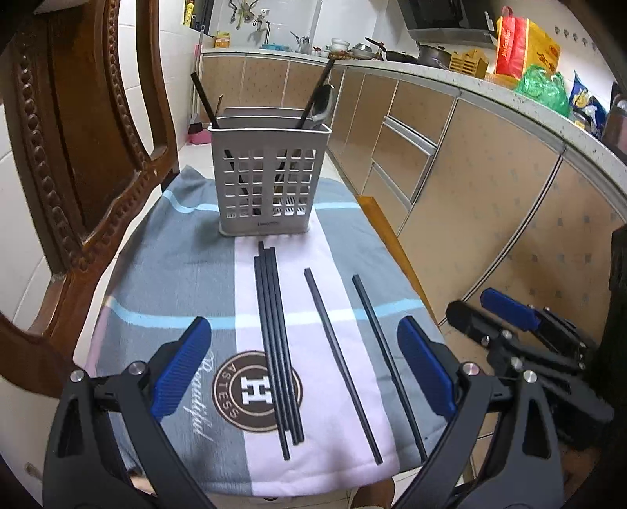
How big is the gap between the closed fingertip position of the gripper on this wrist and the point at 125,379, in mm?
95

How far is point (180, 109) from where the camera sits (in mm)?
1298

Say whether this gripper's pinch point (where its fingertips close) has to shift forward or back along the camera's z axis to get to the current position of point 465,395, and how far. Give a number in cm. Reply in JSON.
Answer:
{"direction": "back", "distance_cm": 7.6}

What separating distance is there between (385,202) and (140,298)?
0.993m

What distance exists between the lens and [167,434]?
14.0cm

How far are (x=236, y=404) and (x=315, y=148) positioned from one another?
28.5 cm

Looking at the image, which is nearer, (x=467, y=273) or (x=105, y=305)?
(x=105, y=305)

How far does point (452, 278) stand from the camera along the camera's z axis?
626mm

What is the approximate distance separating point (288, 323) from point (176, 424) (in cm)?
15.6

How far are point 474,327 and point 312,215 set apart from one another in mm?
308

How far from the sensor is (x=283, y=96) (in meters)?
1.805

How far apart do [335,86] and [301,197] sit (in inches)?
71.16

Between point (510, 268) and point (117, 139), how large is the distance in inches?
30.05

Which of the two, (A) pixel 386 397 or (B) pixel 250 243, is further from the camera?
(B) pixel 250 243

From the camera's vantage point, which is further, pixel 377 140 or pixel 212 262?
pixel 377 140

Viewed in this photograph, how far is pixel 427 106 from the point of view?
26.38 inches

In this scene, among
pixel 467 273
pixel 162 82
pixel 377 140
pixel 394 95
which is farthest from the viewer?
pixel 377 140

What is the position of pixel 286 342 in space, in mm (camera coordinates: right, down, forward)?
(-16, 89, 229)

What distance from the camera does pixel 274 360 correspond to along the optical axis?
0.213 m

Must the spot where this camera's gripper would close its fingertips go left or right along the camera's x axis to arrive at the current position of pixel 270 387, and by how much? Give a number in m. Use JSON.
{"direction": "left", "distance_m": 0.030}

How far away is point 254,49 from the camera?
56.91 inches

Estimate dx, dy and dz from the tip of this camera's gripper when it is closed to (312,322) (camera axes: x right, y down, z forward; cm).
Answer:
(1.0, 4.0, 12.2)

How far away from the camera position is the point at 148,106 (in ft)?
0.877

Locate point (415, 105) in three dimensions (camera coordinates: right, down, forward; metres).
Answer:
(0.434, -0.571, 0.733)

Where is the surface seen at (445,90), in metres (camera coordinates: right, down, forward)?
(0.474, -0.540, 0.559)

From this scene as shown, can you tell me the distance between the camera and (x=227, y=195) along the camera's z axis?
292mm

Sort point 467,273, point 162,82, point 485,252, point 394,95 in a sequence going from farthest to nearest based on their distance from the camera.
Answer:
point 394,95, point 467,273, point 485,252, point 162,82
